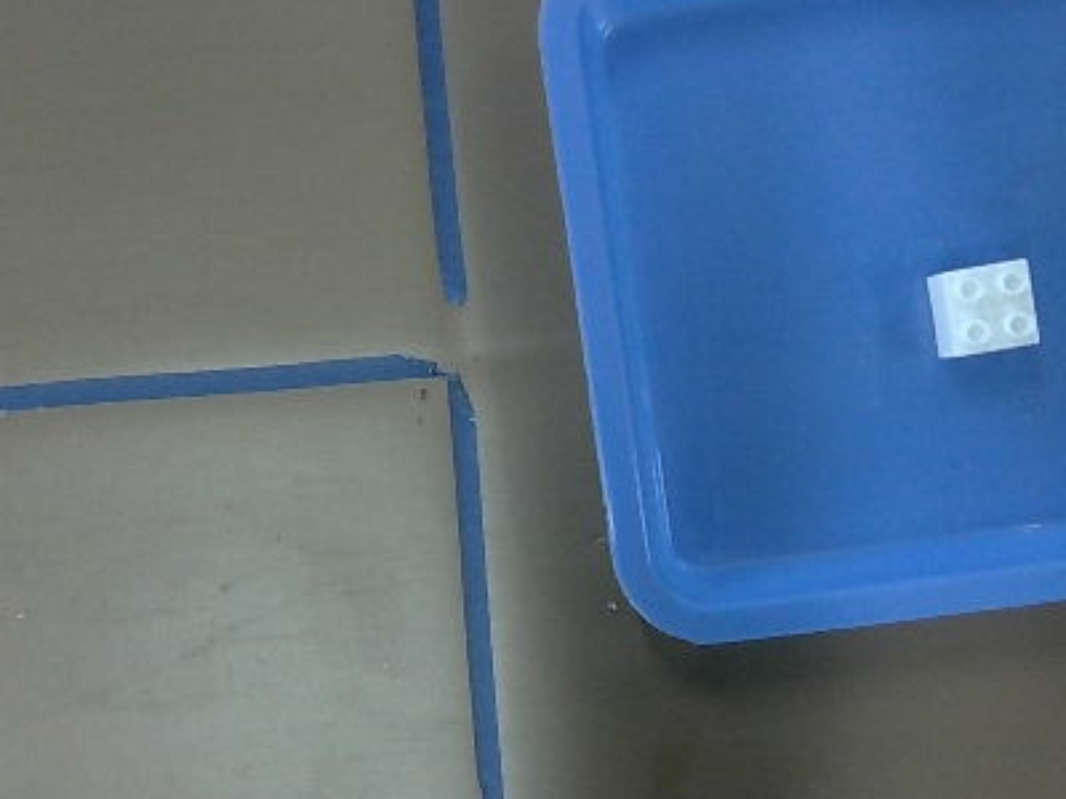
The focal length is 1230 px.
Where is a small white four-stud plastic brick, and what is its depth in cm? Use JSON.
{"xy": [984, 302], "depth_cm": 46.1}
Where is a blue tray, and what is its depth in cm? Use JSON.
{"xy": [824, 102], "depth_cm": 47.8}
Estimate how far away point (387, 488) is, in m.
0.496
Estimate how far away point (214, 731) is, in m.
0.505
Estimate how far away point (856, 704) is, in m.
0.492
